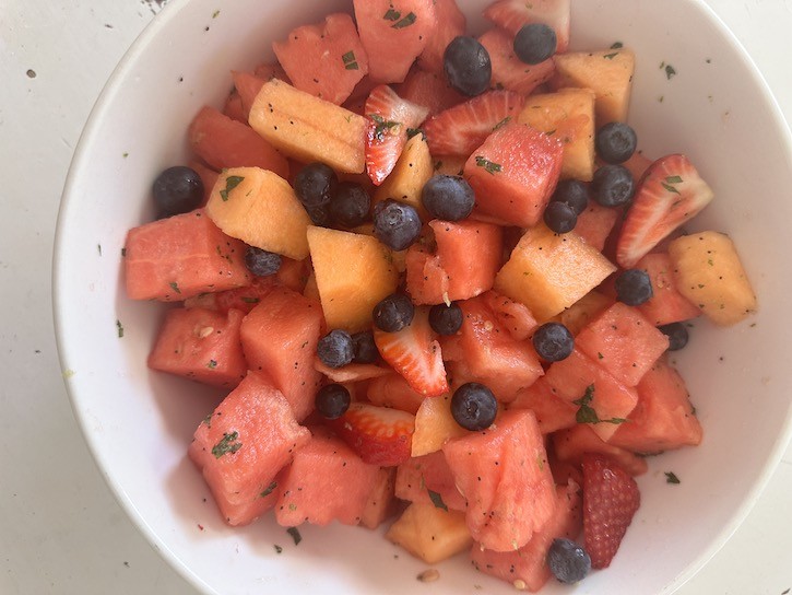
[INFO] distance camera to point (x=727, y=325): 29.5 centimeters.
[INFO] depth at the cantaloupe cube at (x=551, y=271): 28.4 centimeters.
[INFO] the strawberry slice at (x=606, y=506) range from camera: 29.2 centimeters.
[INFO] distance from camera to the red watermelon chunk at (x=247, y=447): 27.7 centimeters.
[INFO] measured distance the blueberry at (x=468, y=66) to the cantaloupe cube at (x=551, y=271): 6.1 centimeters.
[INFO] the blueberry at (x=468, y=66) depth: 28.3 centimeters.
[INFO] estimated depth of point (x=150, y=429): 28.1 centimeters.
